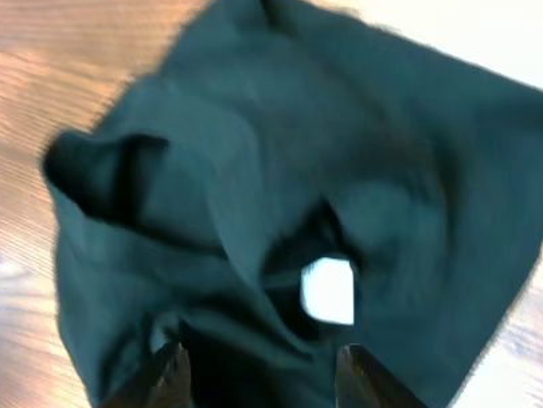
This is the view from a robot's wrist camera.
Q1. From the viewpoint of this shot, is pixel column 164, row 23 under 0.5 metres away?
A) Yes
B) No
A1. A)

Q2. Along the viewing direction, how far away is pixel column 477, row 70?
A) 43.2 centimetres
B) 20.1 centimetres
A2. B)

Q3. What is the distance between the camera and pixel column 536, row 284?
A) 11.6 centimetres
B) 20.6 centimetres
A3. B)

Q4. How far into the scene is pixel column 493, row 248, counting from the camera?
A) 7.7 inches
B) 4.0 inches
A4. A)

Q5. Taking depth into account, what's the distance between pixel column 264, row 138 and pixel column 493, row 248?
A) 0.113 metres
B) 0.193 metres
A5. A)

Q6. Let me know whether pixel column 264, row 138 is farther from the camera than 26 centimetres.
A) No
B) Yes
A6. A)

